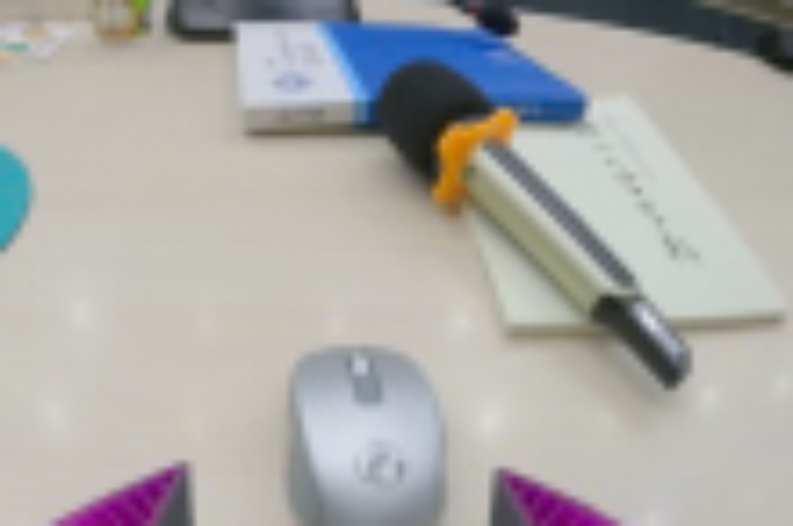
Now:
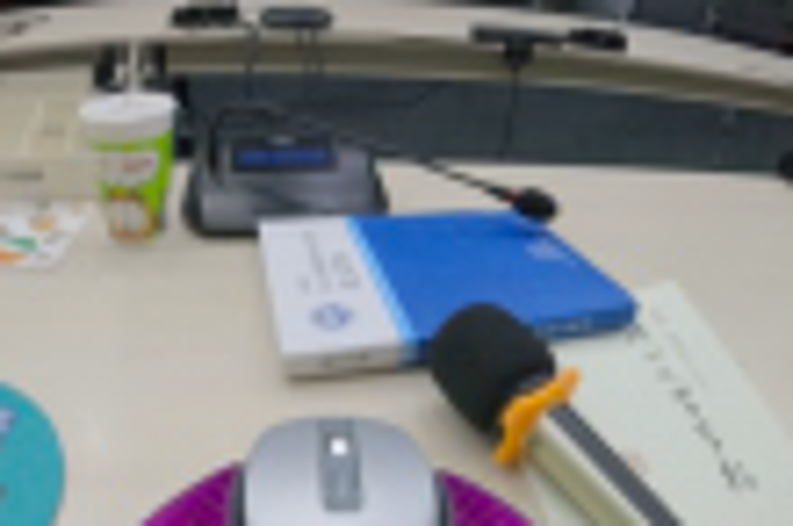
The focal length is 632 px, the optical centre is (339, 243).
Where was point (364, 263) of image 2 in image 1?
[328, 49]
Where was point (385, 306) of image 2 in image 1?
[343, 77]
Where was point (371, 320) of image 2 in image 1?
[328, 86]
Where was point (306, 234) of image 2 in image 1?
[278, 31]
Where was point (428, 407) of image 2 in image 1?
[378, 159]
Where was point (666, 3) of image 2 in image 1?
out of view
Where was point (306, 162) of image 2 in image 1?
out of view
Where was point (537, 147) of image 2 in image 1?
hidden
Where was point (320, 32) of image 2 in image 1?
out of view
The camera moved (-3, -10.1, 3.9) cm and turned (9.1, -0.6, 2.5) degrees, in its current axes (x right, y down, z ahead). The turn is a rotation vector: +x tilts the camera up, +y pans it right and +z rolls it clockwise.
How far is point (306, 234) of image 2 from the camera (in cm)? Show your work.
In image 1: (278, 31)
Lens distortion: too large to triangulate
Depth ≈ 58.8 cm
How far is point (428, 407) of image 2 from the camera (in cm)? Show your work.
In image 1: (378, 159)
Lens distortion: small
Without the rotation = (378, 159) rotated by (-9.1, 0.6, -2.5) degrees = (383, 258)
Disparity in y = 258 − 407 = -149 px
Pixels from centre = 258 − 243 = 15 px
Depth = (focal length × move down − pixels from centre × move ahead) ÷ disparity = (632 × (-10.1) − 15 × 3.9) ÷ (-149) = (-6383.2 − 58.5) ÷ (-149) = -6441.7 ÷ (-149) = 43.2 cm
